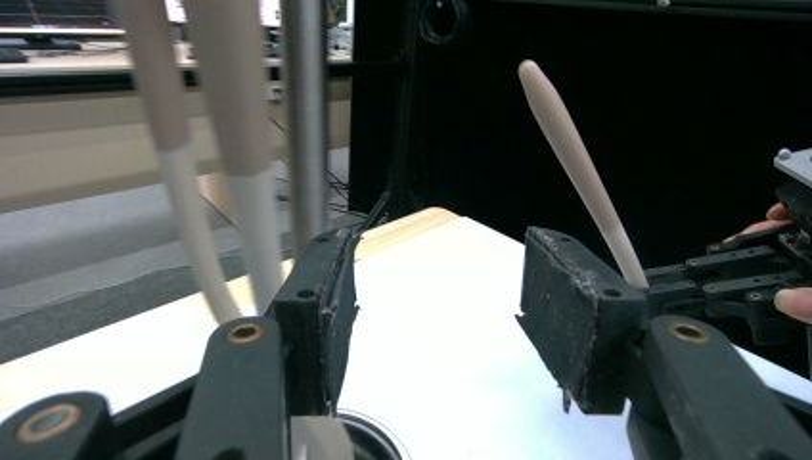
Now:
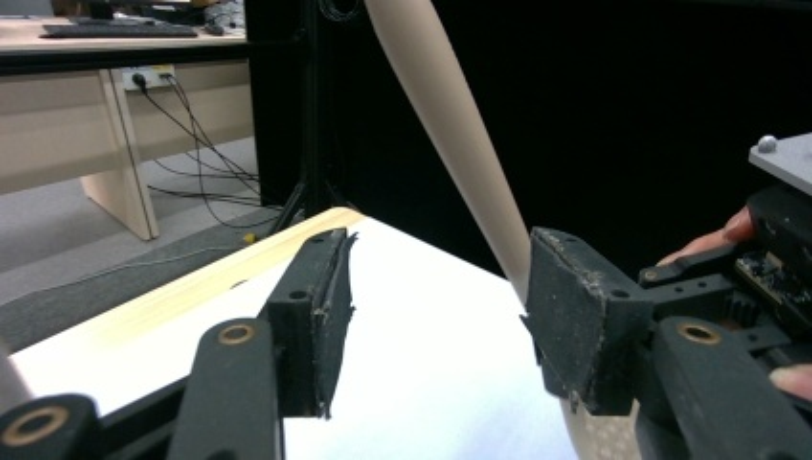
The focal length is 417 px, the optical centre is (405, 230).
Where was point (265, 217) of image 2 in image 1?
[349, 222]
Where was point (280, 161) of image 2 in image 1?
[370, 171]
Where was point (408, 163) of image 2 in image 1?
[491, 178]
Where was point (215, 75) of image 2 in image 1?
[319, 91]
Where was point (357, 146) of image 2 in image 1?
[442, 160]
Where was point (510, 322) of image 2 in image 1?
hidden
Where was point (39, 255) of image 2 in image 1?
[162, 241]
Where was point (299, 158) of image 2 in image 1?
[387, 168]
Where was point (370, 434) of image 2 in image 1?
[471, 386]
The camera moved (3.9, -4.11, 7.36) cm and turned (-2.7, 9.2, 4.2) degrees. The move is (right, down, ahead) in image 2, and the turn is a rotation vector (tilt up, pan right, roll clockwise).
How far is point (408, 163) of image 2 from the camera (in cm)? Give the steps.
Match in image 1: (491, 178)
Lens distortion: small
With the camera's turn undone = (491, 178) rotated by (2.7, -9.2, -4.2) degrees = (419, 155)
Disparity in x = 419 - 408 = 11 px
Pixels from centre = 419 - 405 = 14 px
Depth = (focal length * move right - pixels from centre * move ahead) / disparity = (417 * 3.9 - 14 * 7.36) / 11 = (1626.3 - 103.04) / 11 = 1523.26 / 11 = 138.5 cm
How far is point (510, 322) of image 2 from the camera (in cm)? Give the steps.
Match in image 1: hidden, so can't triangulate
Depth by eye: about 49.4 cm
